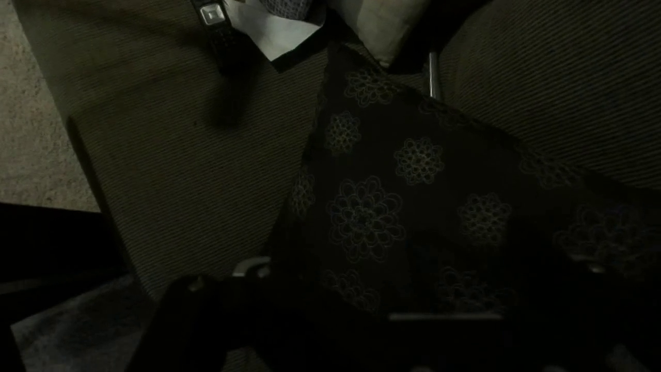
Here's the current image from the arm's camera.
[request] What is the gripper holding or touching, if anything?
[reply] Too dark to tell for sure
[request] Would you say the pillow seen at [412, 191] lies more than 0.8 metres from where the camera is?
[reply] no
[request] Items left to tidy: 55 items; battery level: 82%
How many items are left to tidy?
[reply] 55 items
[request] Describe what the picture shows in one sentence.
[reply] A dimly lit couch seen from above, with a dark pillow with a pale flower-like pattern, a dark handset and some white paper or cloth near the top.
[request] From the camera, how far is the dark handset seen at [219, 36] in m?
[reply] around 0.64 metres
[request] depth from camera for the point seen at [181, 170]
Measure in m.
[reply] around 0.60 metres
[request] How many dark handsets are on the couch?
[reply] There is one dark handset.
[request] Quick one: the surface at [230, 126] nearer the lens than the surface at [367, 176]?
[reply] no
